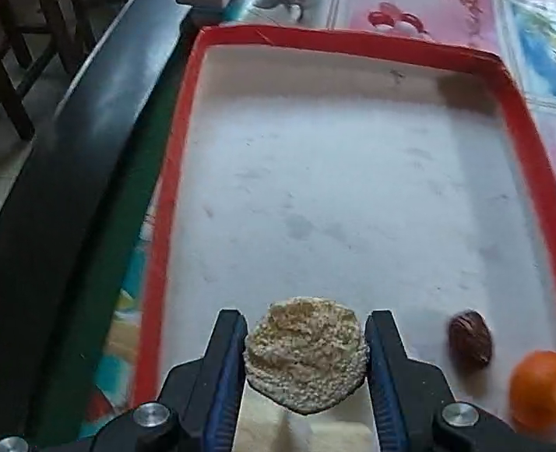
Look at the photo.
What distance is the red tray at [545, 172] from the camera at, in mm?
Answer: I'd say 241 mm.
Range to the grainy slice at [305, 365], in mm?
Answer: 106 mm or so.
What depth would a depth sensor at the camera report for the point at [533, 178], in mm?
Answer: Its depth is about 252 mm.
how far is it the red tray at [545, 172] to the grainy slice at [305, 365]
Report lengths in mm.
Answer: Best guess: 208 mm.
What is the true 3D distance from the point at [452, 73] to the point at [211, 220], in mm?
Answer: It comes to 191 mm.
